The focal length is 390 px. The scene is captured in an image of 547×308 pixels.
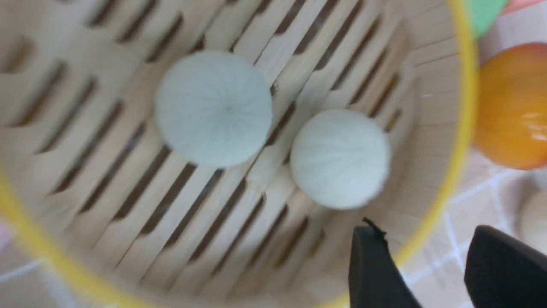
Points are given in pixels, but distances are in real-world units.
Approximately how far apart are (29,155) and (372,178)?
0.505 feet

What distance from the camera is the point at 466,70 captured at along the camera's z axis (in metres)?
0.203

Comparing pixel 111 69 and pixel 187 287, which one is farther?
pixel 187 287

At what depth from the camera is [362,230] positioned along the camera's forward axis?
4.32 inches

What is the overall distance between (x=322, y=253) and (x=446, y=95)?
113 mm

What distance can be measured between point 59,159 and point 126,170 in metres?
0.027

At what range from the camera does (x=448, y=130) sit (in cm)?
21.0

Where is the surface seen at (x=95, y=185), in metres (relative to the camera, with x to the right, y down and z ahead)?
(-0.081, 0.012, 0.173)

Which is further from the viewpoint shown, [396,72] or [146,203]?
[396,72]

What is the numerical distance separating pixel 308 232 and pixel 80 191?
0.121m

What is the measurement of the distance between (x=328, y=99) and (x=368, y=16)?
49 millimetres

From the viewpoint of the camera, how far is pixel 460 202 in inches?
12.21

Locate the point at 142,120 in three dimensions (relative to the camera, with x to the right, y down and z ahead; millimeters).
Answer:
(-61, -17, 176)

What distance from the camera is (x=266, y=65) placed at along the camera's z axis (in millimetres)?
197

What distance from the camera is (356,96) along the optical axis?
0.740 ft

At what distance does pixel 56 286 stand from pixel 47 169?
6.6cm

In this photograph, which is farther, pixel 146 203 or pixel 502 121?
pixel 502 121

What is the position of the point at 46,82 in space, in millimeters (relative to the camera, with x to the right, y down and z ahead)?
(-98, -33, 165)

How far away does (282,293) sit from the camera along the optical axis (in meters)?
0.218

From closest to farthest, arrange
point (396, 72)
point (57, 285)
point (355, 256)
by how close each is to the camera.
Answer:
point (355, 256) < point (57, 285) < point (396, 72)

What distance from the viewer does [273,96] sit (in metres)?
0.202

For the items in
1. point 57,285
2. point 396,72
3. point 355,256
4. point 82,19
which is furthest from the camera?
point 396,72

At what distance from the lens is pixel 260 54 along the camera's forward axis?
196 mm
